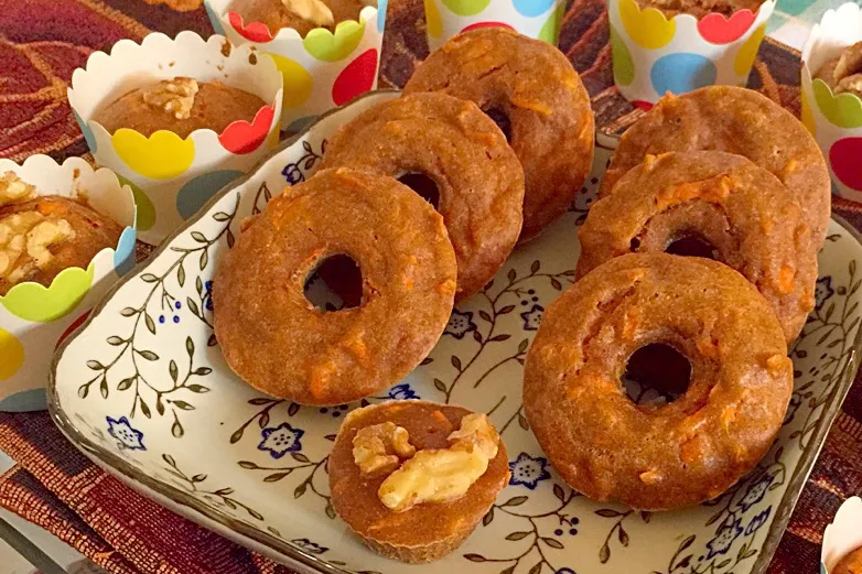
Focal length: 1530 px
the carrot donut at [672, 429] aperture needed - 2.8 inches
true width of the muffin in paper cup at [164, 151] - 2.5 inches
